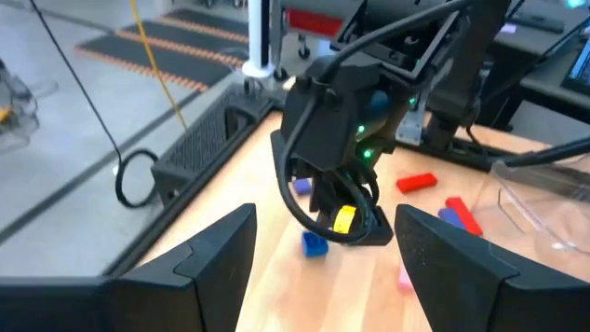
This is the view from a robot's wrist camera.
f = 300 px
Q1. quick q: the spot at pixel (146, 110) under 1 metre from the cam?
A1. no

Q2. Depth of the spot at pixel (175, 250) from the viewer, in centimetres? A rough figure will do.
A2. around 7 centimetres

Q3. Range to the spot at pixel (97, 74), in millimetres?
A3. around 2403 millimetres

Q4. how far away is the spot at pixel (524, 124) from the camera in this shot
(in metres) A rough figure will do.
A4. around 2.27 metres

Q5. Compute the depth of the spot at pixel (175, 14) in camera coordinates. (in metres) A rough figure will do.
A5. around 3.48 metres

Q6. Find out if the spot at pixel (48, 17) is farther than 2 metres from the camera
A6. yes

